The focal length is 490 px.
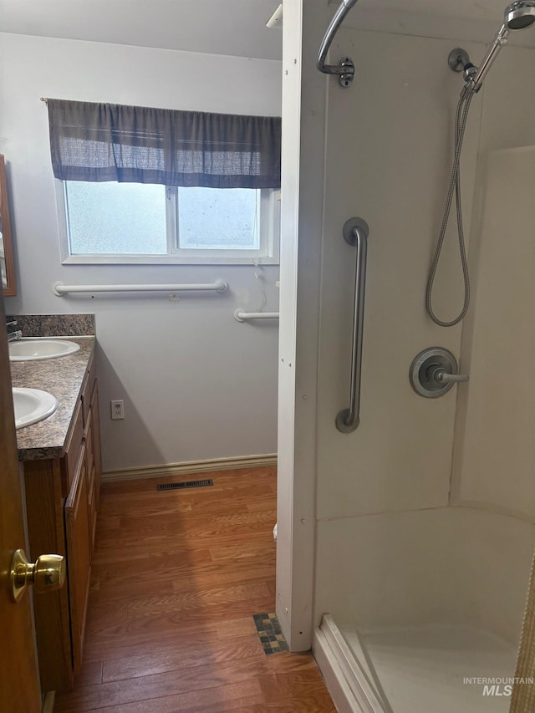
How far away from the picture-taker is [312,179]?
4.50ft

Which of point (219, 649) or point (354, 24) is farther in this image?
point (219, 649)

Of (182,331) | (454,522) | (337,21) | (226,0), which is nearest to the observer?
(337,21)

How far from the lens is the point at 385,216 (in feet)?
4.69

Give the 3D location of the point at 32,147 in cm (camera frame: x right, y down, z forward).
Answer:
(-119, -106, 250)

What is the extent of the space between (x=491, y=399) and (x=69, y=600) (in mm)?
1398

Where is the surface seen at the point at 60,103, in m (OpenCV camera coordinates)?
(-1.03, -1.26, 2.45)

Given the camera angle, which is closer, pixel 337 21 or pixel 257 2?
pixel 337 21

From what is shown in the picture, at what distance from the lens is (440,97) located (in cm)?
140

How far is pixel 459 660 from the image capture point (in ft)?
5.07

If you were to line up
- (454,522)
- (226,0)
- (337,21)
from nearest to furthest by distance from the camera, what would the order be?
(337,21), (454,522), (226,0)

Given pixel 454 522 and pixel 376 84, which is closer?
pixel 376 84

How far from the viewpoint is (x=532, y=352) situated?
1513 millimetres

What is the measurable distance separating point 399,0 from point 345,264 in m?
0.70

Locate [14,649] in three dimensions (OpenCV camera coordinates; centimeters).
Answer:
(-34, 39, 66)

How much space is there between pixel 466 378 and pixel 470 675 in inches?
35.4

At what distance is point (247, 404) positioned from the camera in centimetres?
304

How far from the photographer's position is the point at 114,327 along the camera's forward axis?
276 cm

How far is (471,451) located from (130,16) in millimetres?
2334

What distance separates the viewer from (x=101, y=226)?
271cm

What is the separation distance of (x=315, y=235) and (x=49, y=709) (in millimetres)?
1542

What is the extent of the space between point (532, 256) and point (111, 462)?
93.9 inches

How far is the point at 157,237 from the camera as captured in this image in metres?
2.79
